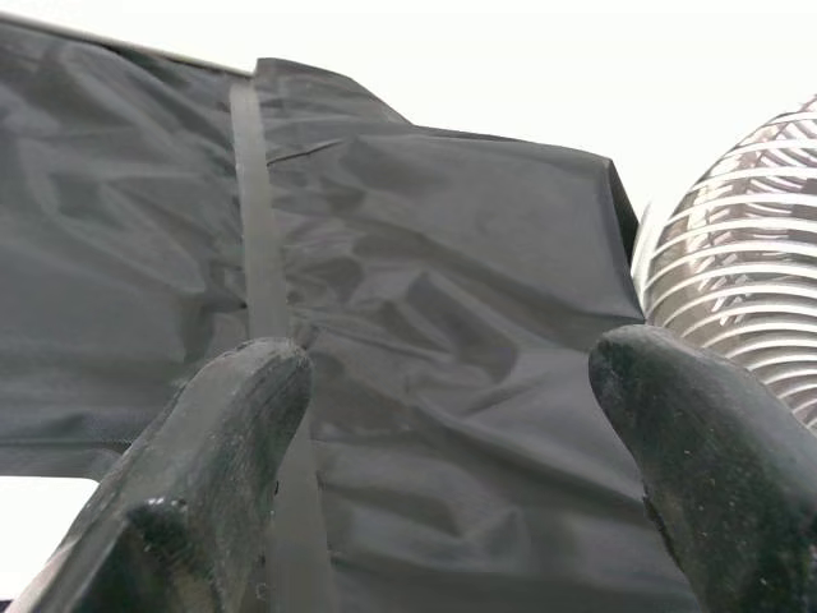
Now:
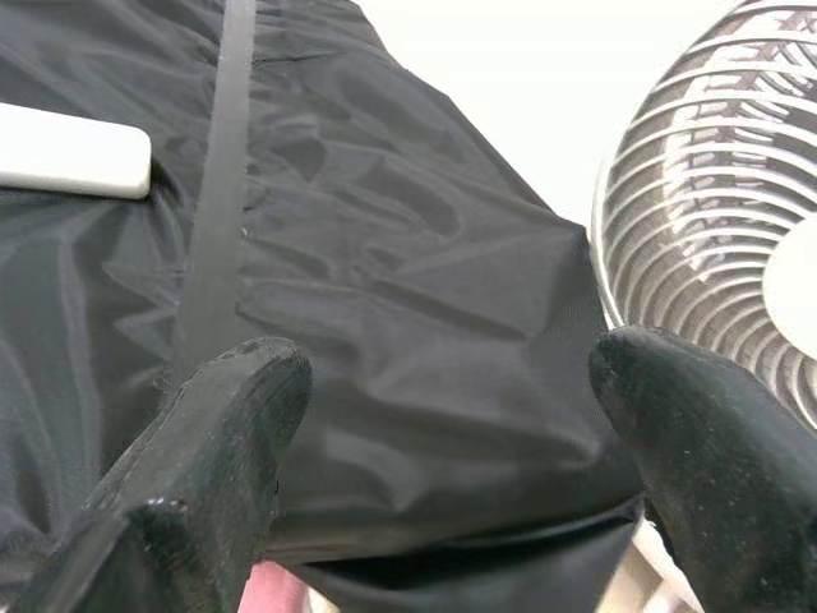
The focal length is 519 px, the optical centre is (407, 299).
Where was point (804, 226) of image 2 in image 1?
out of view
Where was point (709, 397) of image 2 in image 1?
on the gripper
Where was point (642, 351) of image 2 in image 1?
on the gripper
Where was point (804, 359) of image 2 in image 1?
out of view
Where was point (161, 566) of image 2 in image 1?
on the gripper
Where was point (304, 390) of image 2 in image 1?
on the gripper
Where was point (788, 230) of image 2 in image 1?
out of view
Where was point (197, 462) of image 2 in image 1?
on the gripper
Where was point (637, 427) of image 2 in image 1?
on the gripper
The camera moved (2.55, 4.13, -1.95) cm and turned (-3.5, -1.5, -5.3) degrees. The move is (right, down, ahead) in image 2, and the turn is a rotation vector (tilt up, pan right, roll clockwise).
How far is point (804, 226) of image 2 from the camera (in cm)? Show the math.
In image 1: out of view, so can't triangulate
Depth by eye ~ 19.6 cm
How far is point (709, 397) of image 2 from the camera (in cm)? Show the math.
In image 1: it moves with the camera, so can't triangulate
Depth by eye ~ 7.1 cm
